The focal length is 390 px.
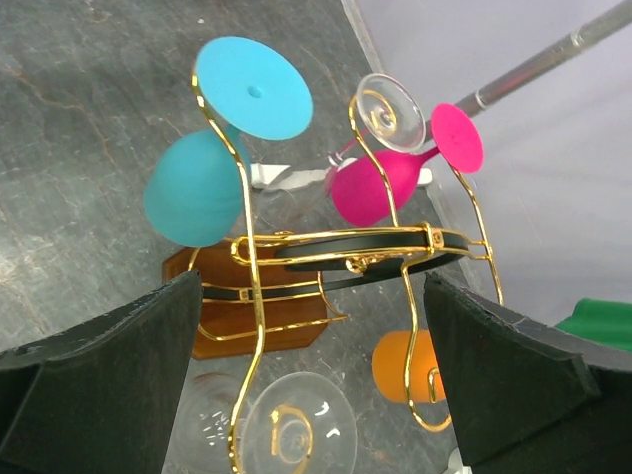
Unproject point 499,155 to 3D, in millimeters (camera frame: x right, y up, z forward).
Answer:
(298, 132, 631)

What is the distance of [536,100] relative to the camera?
1.869ft

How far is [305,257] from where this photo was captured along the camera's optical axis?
248 mm

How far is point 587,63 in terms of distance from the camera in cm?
51.2

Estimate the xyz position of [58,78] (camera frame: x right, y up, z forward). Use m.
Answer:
(-0.302, 0.186, 0.454)

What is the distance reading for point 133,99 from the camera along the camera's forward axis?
49.5 cm

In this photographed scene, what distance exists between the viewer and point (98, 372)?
0.078 m

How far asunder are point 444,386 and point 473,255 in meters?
0.245

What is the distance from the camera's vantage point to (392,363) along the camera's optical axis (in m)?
0.425

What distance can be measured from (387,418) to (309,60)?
1.954 ft

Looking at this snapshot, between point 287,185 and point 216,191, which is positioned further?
point 287,185

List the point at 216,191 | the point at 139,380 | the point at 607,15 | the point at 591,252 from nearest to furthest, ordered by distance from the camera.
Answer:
the point at 139,380 → the point at 216,191 → the point at 607,15 → the point at 591,252

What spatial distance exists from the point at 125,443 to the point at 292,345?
422 mm

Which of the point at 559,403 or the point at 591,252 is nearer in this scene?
the point at 559,403

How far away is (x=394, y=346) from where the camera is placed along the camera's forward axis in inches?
17.14

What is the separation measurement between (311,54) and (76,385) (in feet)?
2.345

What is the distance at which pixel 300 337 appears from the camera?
0.508 meters

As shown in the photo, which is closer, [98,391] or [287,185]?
[98,391]

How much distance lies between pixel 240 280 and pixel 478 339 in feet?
1.338

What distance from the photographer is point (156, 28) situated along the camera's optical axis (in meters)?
0.543

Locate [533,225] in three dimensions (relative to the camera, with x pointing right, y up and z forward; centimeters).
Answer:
(34.7, 1.8, 61.8)

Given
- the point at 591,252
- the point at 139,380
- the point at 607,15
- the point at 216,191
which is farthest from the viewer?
the point at 591,252

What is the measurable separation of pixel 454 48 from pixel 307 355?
0.548 m
